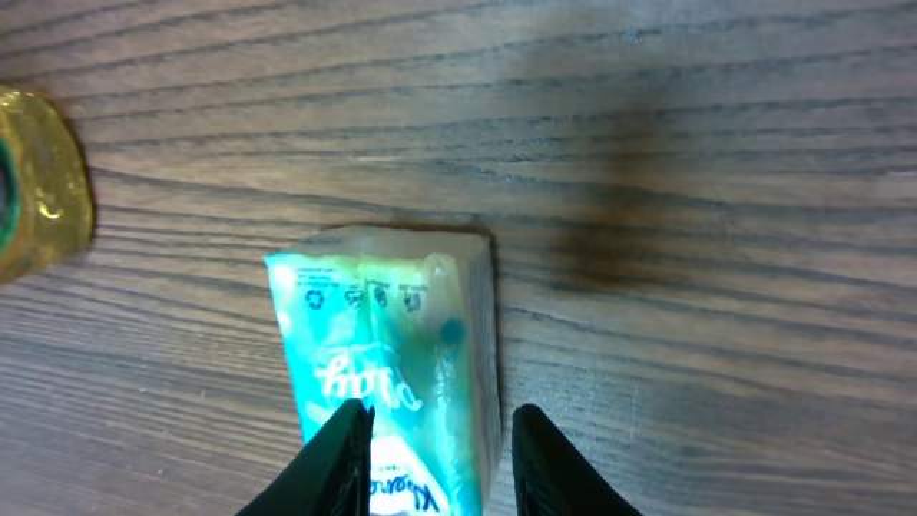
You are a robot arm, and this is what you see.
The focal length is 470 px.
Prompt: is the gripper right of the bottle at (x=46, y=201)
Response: Yes.

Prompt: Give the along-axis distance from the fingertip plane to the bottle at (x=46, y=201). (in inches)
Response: 2.3

